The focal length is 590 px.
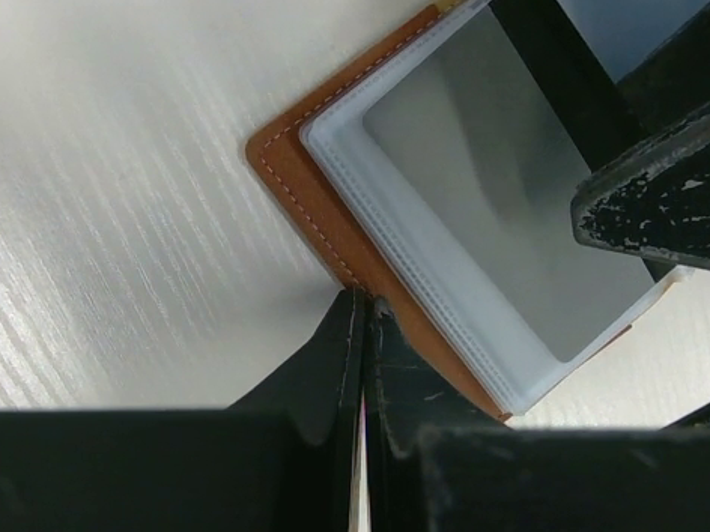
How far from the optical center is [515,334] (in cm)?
15.3

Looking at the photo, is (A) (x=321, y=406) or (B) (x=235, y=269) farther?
(B) (x=235, y=269)

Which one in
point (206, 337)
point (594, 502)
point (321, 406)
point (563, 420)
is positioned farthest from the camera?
point (563, 420)

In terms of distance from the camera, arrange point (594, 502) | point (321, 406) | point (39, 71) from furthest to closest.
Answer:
point (39, 71), point (321, 406), point (594, 502)

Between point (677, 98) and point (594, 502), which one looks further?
point (677, 98)

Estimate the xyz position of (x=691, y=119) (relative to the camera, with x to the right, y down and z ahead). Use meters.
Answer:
(0.057, -0.025, 0.098)

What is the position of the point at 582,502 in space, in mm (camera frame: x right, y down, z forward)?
(12, 12, 31)

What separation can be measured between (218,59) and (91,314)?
0.067m

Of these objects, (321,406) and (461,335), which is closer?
(321,406)

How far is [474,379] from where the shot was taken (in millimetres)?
155

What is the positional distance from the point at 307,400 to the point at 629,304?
0.111m

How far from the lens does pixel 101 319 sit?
139mm

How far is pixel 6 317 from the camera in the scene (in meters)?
0.134

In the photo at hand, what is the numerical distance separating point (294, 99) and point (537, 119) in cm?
6.0

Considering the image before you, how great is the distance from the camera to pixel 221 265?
0.143 metres

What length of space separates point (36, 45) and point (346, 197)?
0.247ft

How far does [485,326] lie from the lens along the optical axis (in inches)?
5.95

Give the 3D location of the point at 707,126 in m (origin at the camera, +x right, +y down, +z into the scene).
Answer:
(0.058, -0.023, 0.095)

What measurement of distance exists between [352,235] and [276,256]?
0.020 m

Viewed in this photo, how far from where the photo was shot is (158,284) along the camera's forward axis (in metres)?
0.140

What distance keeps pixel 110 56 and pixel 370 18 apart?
6.0 centimetres

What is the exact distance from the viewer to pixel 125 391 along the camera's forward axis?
0.473 feet

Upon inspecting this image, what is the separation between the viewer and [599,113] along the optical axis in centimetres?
13.9
